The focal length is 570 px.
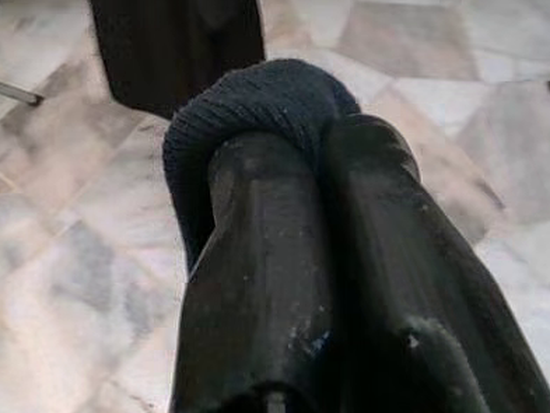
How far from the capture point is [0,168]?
105.2 cm

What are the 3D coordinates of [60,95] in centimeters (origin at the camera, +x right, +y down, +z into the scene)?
(-46.6, -24.0, 116.9)

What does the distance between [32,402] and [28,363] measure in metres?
0.060

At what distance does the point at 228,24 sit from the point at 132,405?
1.735 feet

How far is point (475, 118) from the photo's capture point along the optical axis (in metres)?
1.014

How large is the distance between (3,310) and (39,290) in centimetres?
6.3

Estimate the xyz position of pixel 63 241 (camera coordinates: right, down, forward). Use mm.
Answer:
(-362, 61, 937)

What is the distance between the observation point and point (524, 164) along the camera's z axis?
0.951 meters

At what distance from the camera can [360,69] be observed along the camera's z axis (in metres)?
1.112

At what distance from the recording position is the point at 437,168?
3.140 ft

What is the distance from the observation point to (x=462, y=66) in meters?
1.093

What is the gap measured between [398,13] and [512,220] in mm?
545

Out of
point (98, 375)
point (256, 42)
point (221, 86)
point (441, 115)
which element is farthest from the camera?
point (441, 115)

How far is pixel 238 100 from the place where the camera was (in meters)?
0.089

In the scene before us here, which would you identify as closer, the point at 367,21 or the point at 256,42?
the point at 256,42

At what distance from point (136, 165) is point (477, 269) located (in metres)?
1.004

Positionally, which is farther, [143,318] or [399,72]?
[399,72]

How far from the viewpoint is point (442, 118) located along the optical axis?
3.344ft

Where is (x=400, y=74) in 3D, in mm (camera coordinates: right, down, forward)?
(241, -254, 1091)

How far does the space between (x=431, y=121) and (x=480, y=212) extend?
0.654 ft

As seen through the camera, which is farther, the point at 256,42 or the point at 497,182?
the point at 497,182

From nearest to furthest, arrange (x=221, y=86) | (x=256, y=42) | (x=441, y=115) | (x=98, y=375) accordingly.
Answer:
(x=221, y=86) → (x=256, y=42) → (x=98, y=375) → (x=441, y=115)

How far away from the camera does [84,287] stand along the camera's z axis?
88.2 centimetres
